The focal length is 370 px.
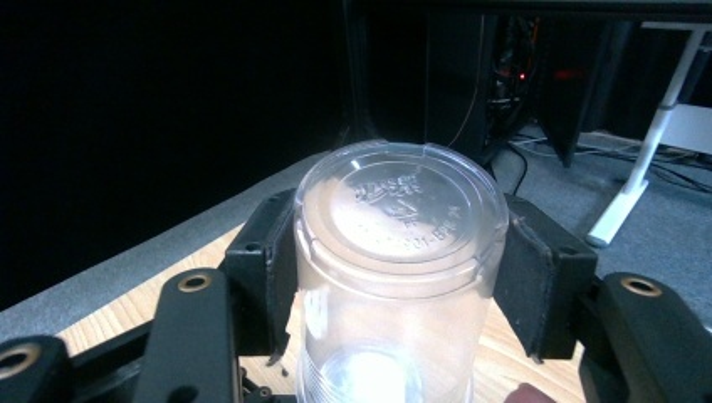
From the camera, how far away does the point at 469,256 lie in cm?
7.9

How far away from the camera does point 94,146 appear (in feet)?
3.50

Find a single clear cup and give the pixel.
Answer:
(400, 261)

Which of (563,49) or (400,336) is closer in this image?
(400,336)

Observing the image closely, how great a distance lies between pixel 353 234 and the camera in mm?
82

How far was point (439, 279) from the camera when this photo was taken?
2.96 inches

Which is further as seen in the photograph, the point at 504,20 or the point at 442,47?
the point at 504,20

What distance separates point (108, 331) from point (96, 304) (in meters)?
0.98

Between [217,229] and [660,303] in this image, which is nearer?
[660,303]

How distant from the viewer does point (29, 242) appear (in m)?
1.09

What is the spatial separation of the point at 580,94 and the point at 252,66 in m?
1.21

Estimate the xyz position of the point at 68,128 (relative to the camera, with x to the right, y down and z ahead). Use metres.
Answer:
(-0.797, -0.205, 1.005)

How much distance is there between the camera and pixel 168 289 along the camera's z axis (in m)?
0.07

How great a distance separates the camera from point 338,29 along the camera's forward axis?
133.3 centimetres

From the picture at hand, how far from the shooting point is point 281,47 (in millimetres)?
1302

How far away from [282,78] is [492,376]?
1.28m

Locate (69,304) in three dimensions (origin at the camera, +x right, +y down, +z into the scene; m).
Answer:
(-0.946, 0.341, 1.200)

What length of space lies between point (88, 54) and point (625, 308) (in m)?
1.23
